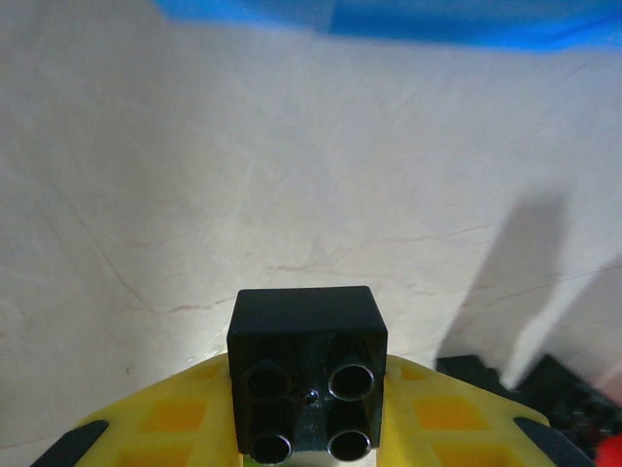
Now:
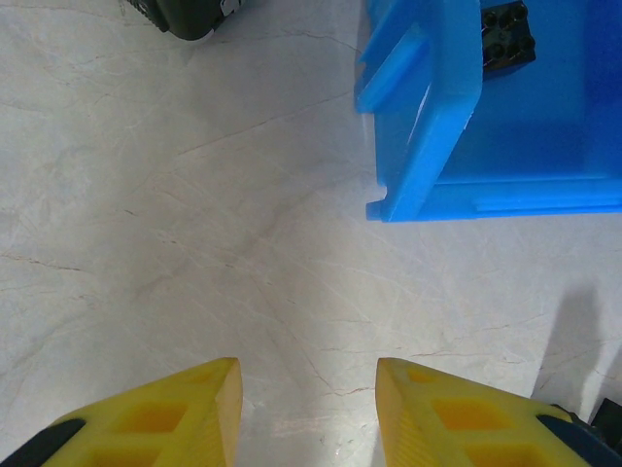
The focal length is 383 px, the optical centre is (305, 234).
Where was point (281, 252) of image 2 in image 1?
[54, 79]
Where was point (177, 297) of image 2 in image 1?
out of view
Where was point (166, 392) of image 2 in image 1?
on the gripper
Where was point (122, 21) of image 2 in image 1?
out of view
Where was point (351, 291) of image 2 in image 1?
[173, 157]
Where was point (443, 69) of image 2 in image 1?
out of view
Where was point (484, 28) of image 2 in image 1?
out of view
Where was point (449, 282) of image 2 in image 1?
[336, 160]
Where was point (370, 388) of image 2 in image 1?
[203, 308]
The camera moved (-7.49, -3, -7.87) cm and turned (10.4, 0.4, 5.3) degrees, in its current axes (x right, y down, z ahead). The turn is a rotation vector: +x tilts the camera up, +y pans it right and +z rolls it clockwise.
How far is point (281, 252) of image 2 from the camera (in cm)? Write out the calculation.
Match in image 1: (54, 79)
Lens distortion: small
Without the rotation = (54, 79) rotated by (-10.4, -0.4, -5.3) degrees = (53, 177)
Disparity in x = 53 - 281 = -228 px
Pixels from centre = 53 - 305 = -252 px
Depth = (focal length * move right - pixels from centre * move ahead) / disparity = (383 * (-7.49) - (-252) * (-7.87)) / (-228) = (-2868.67 - 1983.24) / (-228) = -4851.91 / (-228) = 21.3 cm
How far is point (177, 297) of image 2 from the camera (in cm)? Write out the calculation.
Match in image 1: out of view, so can't triangulate
Depth ≈ 20.6 cm
